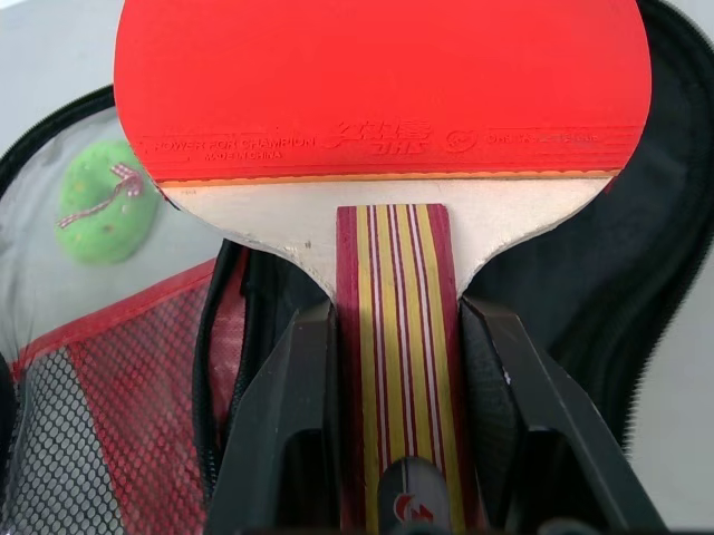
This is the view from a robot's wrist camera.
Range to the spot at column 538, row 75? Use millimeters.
109 millimeters.
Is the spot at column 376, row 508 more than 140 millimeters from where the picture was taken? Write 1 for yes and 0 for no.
0
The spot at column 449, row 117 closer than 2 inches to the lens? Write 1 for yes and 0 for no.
0
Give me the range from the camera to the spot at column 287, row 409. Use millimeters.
61 millimeters.
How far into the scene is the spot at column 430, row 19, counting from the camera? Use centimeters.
11.3 centimeters.
